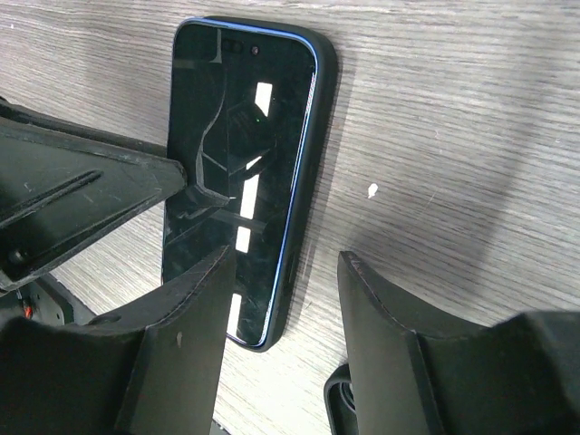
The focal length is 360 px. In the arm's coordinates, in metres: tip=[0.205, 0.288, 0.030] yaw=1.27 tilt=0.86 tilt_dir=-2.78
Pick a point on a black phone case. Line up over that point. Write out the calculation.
Black phone case: pixel (323, 99)
Spot straight below the gripper: (289, 257)
Offset right in the image ≈ 0.014 m
Offset up in the image ≈ 0.063 m
Image right, in the arm's axes = (cos(yaw), sin(yaw)) = (cos(1.27), sin(1.27)) = (0.296, 0.955)
Image up, in the arm's axes = (-sin(yaw), cos(yaw)) = (-0.955, 0.296)
Move = offset right · image right + offset up · image up = 0.014 · (0.296, 0.955) + 0.063 · (-0.955, 0.296) = (-0.056, 0.032) m
Goal = tip + move = (0.205, 0.288) + (-0.056, 0.032) = (0.149, 0.320) m
Length of the move = √((-0.056)² + 0.032²) = 0.064 m
Lined up before the move (within 0.02 m)? 0.064 ≥ 0.02, so no
